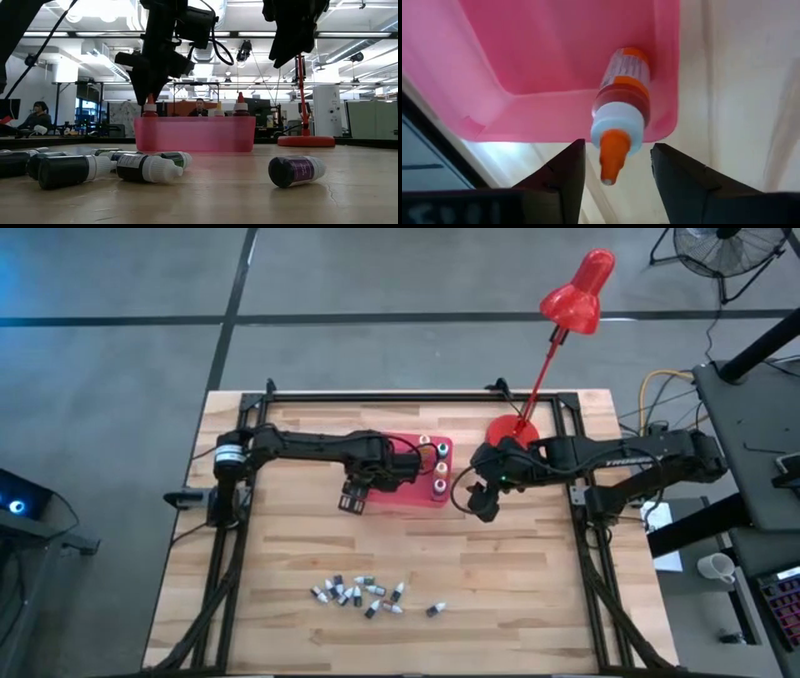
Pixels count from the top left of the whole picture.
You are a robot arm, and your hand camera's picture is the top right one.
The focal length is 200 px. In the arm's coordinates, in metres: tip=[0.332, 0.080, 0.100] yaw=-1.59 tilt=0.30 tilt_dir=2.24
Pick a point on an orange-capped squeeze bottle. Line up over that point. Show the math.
Orange-capped squeeze bottle: at (619, 106)
Spot straight below the gripper: (621, 149)
Error right in the picture ~ -0.002 m
Error up in the picture ~ 0.024 m
Picture right, in the arm's axes = (cos(yaw), sin(yaw)) = (cos(-1.59), sin(-1.59)) = (-0.019, -1.000)
Picture up, in the arm's axes = (-sin(yaw), cos(yaw)) = (1.000, -0.019)
Move = error right * picture right + error up * picture up = -0.002 * (-0.019, -1.000) + 0.024 * (1.000, -0.019) = (0.024, 0.002) m
Goal = tip + move = (0.332, 0.080) + (0.024, 0.002) = (0.356, 0.082) m
Length of the move = sqrt(0.024**2 + 0.002**2) = 0.024 m
Lined up already (within 0.02 m)? 0.024 >= 0.02, so no
